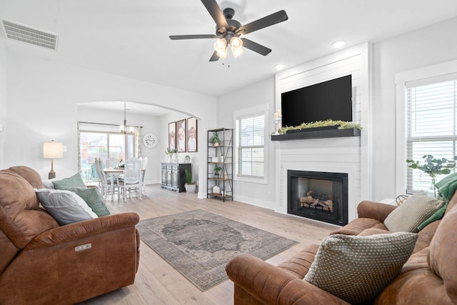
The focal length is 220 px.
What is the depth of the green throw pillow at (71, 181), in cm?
251.6
